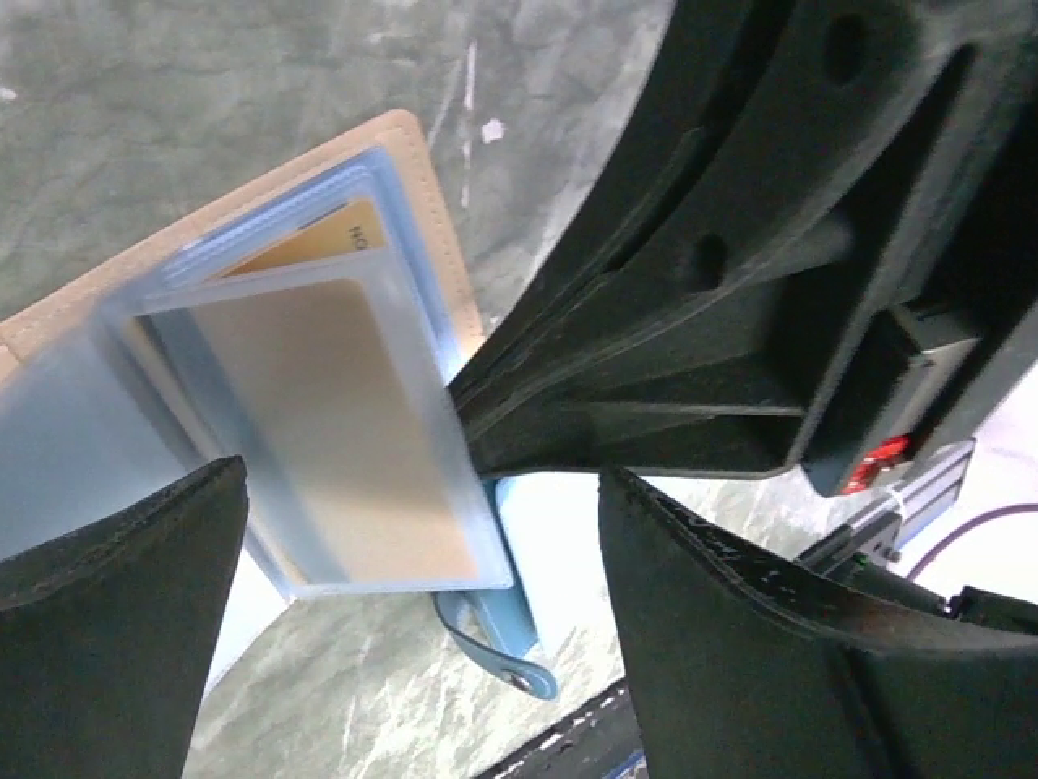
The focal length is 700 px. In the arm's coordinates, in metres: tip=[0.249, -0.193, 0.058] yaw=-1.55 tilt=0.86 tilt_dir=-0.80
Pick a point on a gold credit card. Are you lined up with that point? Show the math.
Gold credit card: at (347, 231)
Spot straight below the gripper: (420, 475)
Gap right in the image ~ 0.008 m (as if seen from straight overhead; perspective puts the point's pixel left of the landing spot)
Gap up in the image ~ 0.047 m
Image right, in the arm's axes = (cos(yaw), sin(yaw)) = (cos(-1.55), sin(-1.55)) = (0.021, -1.000)
Image up, in the arm's axes = (-sin(yaw), cos(yaw)) = (1.000, 0.021)
Move = gap right * image right + gap up * image up = 0.008 * (0.021, -1.000) + 0.047 * (1.000, 0.021) = (0.047, -0.007) m
Target = tip + move = (0.249, -0.193) + (0.047, -0.007) = (0.296, -0.200) m
Distance to move = sqrt(0.047**2 + (-0.007)**2) = 0.048 m
Lined up (within 0.02 m)? 0.048 >= 0.02, so no
